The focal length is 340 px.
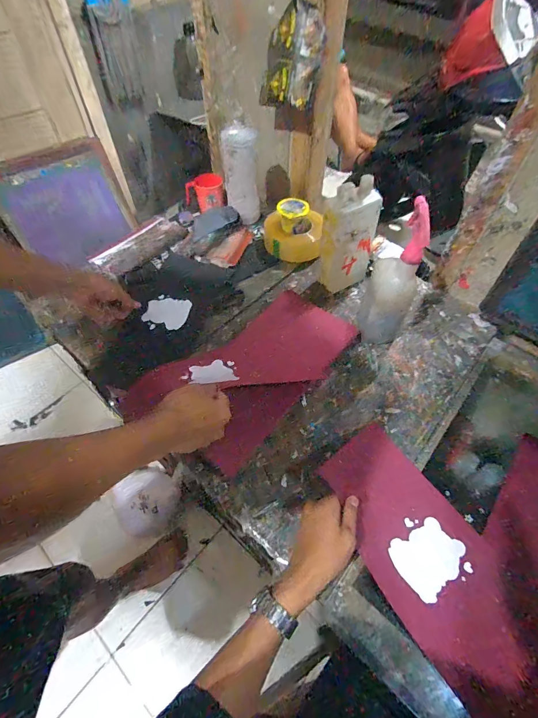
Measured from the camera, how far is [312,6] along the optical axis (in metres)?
0.620

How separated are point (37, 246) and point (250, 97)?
0.982m

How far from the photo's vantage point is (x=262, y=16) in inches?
26.98

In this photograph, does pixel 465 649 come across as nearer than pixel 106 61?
Yes

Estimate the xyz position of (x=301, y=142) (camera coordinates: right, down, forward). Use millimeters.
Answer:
(79, -525, 818)

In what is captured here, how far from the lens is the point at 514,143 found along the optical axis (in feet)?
1.857

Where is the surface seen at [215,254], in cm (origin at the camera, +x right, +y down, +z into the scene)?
(-12.2, -24.0, 77.2)

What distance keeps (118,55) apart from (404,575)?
1915 mm

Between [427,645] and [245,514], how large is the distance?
262 mm

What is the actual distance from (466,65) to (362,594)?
4.360 feet

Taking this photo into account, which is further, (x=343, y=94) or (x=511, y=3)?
(x=343, y=94)

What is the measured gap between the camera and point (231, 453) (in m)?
0.524

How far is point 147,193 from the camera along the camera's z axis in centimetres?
165.9

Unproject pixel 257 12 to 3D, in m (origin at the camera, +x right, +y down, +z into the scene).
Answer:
(-0.023, -0.706, 0.686)

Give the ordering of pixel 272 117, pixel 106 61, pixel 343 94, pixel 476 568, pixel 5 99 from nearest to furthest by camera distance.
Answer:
pixel 476 568
pixel 272 117
pixel 5 99
pixel 106 61
pixel 343 94

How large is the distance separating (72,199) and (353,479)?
57.39 inches

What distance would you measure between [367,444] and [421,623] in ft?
0.746

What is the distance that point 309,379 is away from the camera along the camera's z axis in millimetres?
601

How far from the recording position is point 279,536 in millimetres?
464

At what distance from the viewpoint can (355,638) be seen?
40.3cm

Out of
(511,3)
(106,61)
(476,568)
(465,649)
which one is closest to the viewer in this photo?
(465,649)

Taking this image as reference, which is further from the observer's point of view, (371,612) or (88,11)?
(88,11)

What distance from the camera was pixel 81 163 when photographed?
130.1cm
